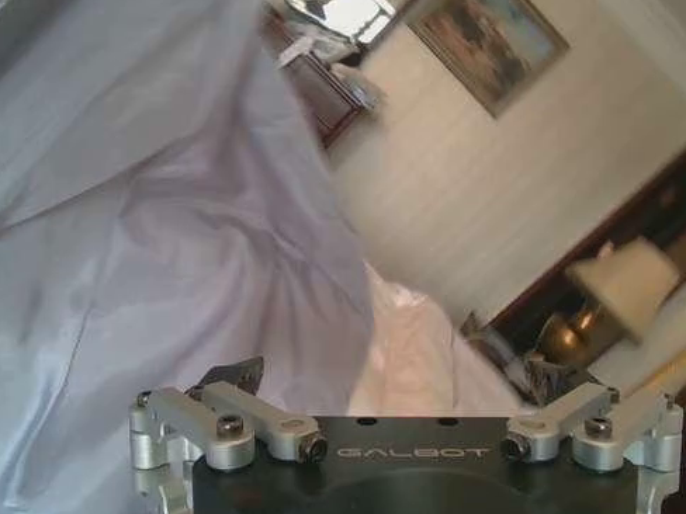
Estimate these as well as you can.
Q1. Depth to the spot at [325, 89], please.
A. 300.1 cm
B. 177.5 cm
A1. A

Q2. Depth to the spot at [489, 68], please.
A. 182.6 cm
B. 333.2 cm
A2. B

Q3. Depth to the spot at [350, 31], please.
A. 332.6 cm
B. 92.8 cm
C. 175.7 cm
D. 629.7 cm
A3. A

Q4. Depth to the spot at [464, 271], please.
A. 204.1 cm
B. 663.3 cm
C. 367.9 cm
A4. C

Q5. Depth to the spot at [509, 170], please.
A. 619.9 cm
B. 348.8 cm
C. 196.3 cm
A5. B

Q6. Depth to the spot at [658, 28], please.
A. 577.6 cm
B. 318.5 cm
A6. B

